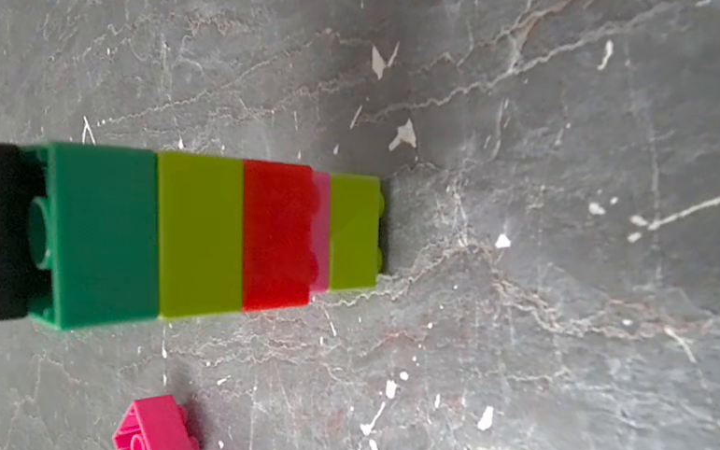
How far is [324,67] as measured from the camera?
8.61 inches

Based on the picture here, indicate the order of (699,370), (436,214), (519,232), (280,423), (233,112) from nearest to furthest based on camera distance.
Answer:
1. (699,370)
2. (519,232)
3. (436,214)
4. (280,423)
5. (233,112)

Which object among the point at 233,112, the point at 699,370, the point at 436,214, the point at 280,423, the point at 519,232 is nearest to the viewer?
the point at 699,370

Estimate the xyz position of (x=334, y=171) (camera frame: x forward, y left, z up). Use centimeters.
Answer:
(21.5, 0.8, 1.6)

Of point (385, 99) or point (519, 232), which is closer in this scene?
point (519, 232)

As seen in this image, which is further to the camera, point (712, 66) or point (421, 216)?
point (421, 216)

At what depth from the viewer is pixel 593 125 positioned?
0.479ft

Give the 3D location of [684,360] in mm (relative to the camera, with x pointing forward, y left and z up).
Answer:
(128, -70, -27)

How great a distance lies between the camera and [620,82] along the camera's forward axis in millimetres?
142

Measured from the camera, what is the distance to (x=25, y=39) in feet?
1.50

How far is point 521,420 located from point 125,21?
0.913ft

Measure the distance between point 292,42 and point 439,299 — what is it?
4.15 inches

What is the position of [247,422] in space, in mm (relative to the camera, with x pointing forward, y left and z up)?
(253, 46, -76)

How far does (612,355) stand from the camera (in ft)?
0.46

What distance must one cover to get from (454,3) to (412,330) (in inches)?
3.41

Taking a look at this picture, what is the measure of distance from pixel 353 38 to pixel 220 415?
15.6cm

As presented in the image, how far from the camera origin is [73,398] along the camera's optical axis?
0.40 m

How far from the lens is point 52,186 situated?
0.391 ft

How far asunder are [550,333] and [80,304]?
0.10 meters

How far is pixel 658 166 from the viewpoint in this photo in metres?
0.13

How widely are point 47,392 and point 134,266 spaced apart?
1.219ft

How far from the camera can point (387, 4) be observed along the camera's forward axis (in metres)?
0.20

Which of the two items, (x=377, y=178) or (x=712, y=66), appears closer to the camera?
(x=712, y=66)
